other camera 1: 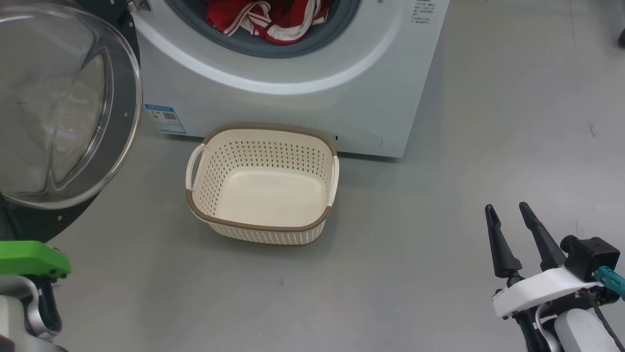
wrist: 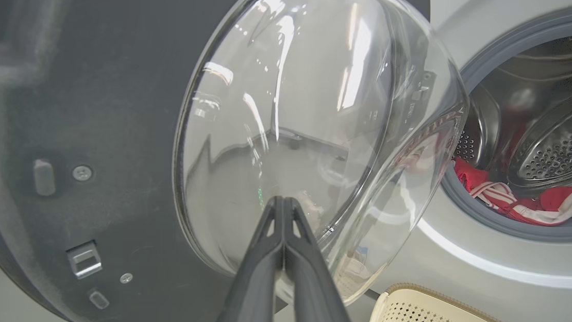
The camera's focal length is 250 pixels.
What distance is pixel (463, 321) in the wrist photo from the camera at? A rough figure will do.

45cm.

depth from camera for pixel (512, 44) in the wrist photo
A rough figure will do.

32cm.

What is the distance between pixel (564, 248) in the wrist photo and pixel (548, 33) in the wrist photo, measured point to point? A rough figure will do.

31cm.

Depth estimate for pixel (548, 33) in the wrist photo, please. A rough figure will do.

30cm.

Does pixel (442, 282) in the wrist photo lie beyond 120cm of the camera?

No.

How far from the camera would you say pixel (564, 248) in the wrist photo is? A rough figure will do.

36cm.

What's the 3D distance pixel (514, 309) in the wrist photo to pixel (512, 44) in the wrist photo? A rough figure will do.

43cm.

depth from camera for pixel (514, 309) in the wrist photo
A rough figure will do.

42cm.

